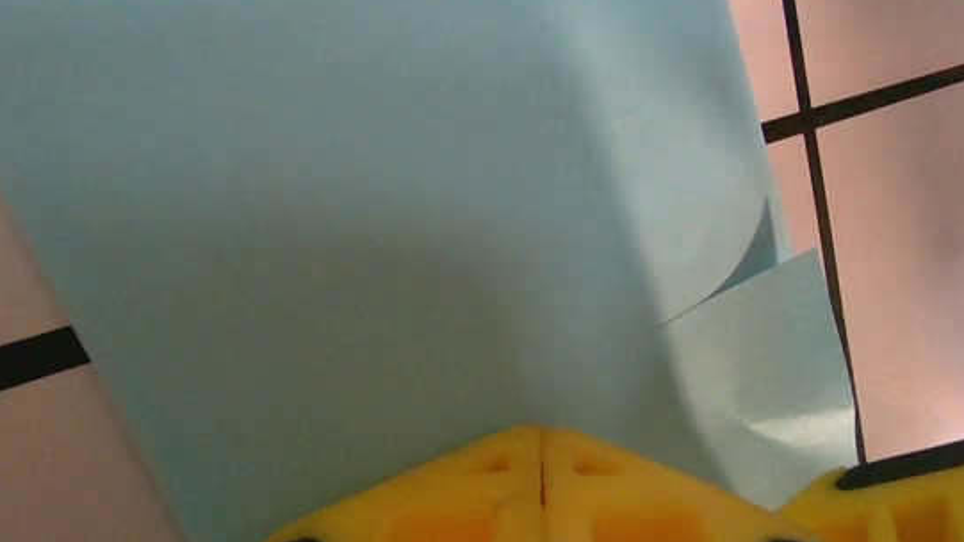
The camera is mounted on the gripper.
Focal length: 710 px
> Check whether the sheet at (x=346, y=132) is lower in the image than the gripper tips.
no
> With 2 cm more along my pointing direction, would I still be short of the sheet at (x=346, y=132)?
no
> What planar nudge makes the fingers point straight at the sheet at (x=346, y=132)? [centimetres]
2.2 cm to the left / 4.4 cm up
